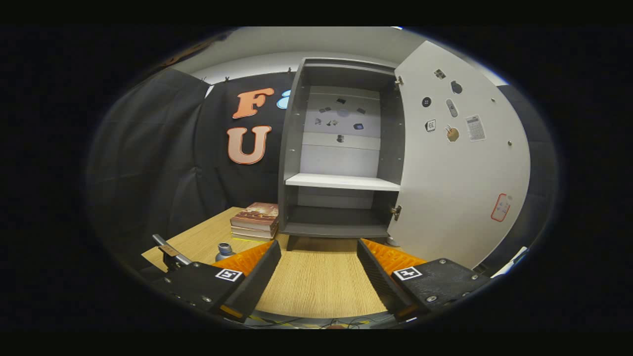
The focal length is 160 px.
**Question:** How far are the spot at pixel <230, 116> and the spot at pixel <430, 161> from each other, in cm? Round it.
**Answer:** 122 cm

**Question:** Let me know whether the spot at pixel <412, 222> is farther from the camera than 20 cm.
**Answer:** yes

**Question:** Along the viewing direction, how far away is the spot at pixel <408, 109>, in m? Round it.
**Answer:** 0.40 m

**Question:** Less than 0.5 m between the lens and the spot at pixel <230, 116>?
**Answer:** no

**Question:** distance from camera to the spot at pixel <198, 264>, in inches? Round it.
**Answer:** 3 in

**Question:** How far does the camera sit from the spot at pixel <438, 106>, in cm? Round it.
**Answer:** 25 cm

